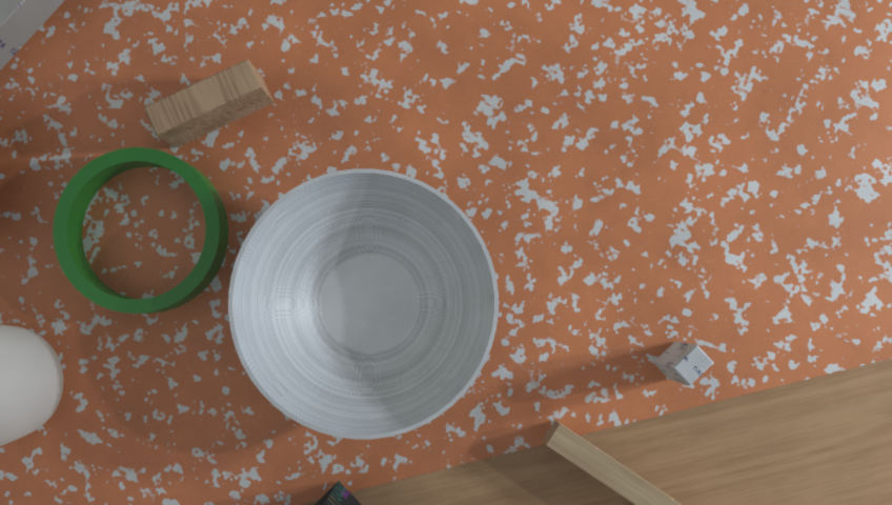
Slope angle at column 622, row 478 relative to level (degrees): 0
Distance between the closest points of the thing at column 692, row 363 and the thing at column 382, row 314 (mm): 93
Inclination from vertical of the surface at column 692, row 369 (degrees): 90
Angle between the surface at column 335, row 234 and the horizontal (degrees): 40
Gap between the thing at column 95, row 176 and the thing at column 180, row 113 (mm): 6
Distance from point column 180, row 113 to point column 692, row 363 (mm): 299
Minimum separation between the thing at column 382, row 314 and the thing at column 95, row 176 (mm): 24
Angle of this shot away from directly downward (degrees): 3
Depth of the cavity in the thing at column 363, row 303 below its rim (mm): 44
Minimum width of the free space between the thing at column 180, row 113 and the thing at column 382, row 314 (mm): 57
